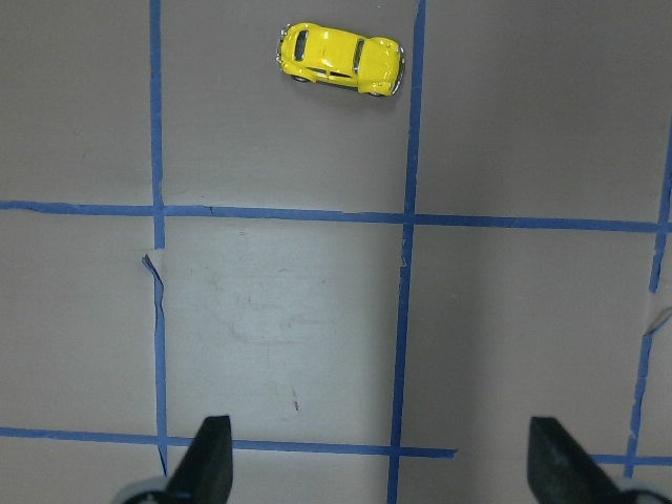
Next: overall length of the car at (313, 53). Based on the photo, the length of the car at (313, 53) is estimated at 4.5 in.
